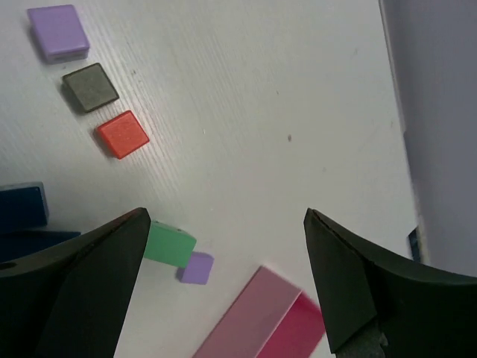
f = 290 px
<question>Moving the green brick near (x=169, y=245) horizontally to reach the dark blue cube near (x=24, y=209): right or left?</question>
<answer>left</answer>
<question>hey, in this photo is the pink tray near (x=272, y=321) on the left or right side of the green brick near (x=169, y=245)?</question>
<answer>right</answer>
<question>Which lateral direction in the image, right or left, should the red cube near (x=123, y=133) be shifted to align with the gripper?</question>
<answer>right</answer>
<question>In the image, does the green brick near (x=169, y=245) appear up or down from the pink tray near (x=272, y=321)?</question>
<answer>up</answer>
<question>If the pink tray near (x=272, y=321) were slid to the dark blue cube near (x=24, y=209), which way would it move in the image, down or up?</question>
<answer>up</answer>
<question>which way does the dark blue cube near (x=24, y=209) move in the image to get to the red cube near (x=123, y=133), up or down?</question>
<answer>up</answer>
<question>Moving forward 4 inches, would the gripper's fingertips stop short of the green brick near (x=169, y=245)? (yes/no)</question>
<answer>no</answer>
